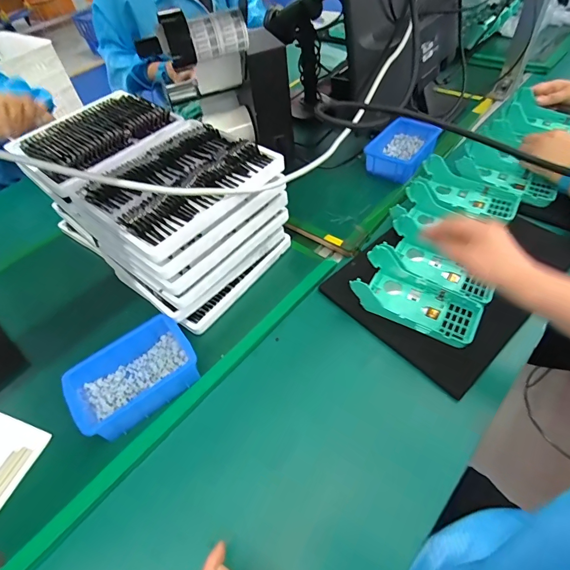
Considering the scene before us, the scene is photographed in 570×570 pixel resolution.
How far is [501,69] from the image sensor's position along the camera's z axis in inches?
37.73

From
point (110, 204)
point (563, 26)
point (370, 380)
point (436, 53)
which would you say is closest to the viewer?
point (110, 204)

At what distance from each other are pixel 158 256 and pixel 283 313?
0.205 m

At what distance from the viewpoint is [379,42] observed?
0.619 m

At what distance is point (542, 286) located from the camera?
15.39 inches

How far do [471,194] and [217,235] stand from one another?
472mm

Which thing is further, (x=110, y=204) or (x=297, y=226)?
(x=297, y=226)

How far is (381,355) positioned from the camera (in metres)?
0.516

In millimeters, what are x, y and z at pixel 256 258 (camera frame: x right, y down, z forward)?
(-44, -41, 565)

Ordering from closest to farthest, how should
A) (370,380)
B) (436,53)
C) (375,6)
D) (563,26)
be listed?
(370,380) → (375,6) → (436,53) → (563,26)

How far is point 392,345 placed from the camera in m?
0.503

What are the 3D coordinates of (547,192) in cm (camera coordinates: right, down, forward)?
(45.3, -15.9, 62.5)

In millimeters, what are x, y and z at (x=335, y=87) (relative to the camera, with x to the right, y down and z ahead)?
(127, -497, 912)

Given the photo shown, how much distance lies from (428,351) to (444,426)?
102 millimetres

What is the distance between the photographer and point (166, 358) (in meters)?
0.488

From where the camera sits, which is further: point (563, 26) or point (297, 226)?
point (563, 26)

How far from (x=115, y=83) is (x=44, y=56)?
2.109 ft

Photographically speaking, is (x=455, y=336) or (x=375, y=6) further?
(x=375, y=6)

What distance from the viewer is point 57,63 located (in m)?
1.457

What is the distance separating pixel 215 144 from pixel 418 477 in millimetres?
542

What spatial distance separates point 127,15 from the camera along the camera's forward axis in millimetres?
962

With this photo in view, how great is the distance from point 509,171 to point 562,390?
2.595ft

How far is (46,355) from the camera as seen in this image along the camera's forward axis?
1.798 ft
